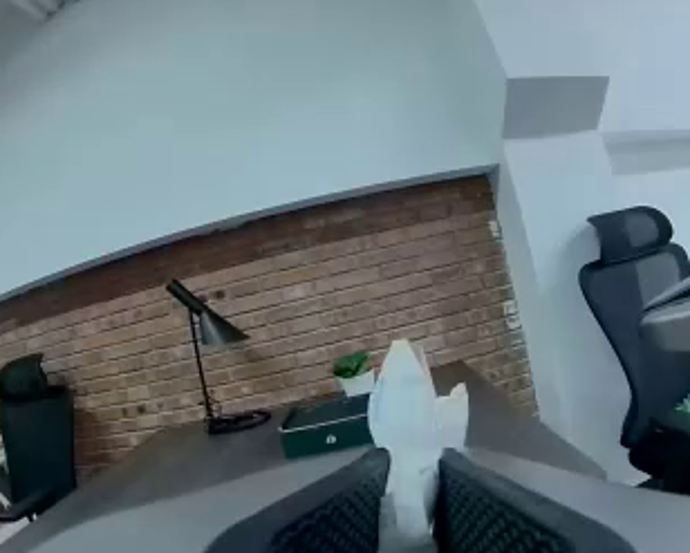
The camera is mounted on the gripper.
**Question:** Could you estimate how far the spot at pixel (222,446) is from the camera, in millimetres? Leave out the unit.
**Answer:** 947

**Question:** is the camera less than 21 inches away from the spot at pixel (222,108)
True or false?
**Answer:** False

